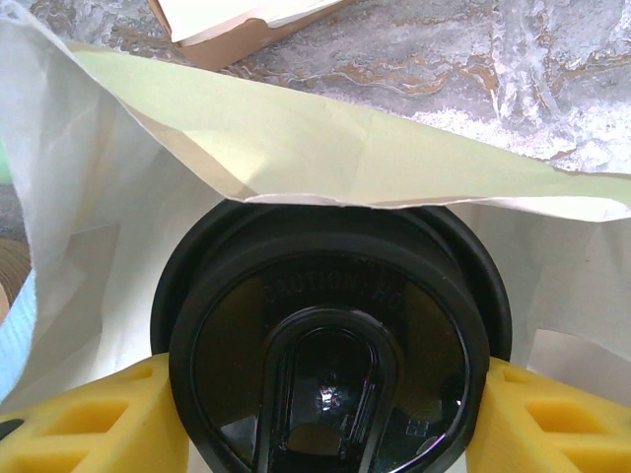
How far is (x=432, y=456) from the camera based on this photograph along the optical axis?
3.35 inches

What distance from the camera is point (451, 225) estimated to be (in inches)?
3.46

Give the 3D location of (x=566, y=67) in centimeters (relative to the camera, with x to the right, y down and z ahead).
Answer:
(18.6, -12.8, 28.9)

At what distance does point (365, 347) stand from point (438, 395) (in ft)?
0.064

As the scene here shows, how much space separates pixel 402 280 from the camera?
0.076 meters

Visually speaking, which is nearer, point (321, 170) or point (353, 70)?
point (321, 170)

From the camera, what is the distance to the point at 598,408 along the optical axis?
68 mm

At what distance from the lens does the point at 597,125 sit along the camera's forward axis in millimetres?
292

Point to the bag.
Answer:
[109, 207]

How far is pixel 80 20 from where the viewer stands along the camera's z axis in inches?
12.55

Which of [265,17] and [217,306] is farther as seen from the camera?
[265,17]

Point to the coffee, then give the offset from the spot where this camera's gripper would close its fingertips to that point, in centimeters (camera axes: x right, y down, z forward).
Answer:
[340,395], offset (0.3, -0.1, -1.0)

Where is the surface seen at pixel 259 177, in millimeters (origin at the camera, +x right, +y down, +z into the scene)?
(-13, -13, 83)

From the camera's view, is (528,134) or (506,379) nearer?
(506,379)

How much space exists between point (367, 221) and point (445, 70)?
0.266 m

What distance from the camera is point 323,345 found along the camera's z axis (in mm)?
81

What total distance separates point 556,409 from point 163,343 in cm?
8.4

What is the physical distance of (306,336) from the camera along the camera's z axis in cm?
8.0

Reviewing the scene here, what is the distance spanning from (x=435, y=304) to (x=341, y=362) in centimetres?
2.3
